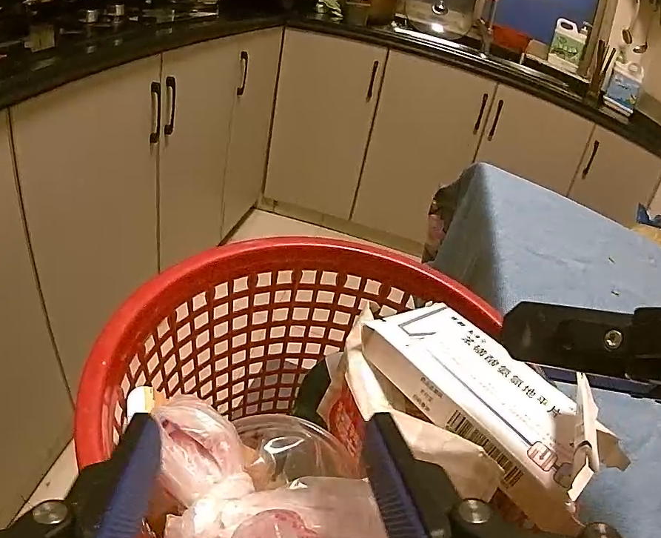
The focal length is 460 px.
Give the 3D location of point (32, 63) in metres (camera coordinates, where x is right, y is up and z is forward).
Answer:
(-0.398, 0.300, 0.486)

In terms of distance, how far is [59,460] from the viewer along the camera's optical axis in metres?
0.79

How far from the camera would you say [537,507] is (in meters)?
0.13

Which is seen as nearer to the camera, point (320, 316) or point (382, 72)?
point (320, 316)

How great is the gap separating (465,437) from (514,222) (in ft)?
1.22

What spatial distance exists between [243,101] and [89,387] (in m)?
1.25

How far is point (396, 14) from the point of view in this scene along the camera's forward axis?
5.745 ft

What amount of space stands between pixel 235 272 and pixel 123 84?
2.092 feet

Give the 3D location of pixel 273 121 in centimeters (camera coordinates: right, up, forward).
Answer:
(-19.5, 53.6, 158.7)

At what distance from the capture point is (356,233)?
1759 mm

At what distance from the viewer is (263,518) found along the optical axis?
0.12 metres

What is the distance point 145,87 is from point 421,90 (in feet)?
3.10

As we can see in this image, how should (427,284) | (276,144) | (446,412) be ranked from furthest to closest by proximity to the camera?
(276,144) → (427,284) → (446,412)

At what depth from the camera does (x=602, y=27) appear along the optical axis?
1.53 meters

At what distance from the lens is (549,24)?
1643 millimetres

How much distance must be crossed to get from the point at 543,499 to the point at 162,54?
0.89 meters

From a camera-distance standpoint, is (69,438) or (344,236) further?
(344,236)

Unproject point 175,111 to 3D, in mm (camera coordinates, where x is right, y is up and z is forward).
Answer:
(-323, 346, 901)

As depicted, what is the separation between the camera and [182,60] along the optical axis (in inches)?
33.56

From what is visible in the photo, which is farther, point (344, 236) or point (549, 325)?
point (344, 236)

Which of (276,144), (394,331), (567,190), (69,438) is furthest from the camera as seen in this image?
(276,144)

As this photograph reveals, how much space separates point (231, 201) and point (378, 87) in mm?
627

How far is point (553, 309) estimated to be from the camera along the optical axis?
12.9 centimetres
